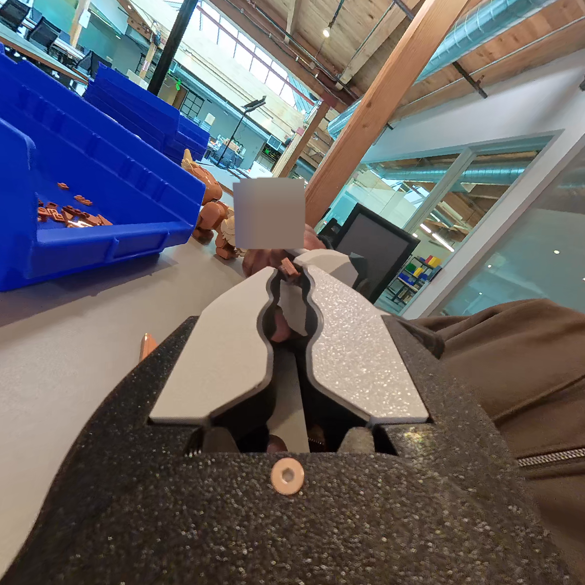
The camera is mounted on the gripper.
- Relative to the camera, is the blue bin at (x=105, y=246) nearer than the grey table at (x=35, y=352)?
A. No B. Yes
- A
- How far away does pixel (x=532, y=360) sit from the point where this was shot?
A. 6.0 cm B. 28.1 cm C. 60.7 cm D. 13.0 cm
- B
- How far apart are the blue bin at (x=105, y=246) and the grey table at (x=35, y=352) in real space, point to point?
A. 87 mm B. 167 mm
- A
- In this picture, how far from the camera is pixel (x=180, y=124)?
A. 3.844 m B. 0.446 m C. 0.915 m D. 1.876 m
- C
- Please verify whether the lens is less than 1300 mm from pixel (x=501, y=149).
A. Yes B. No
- B
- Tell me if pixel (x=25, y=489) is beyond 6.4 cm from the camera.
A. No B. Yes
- B
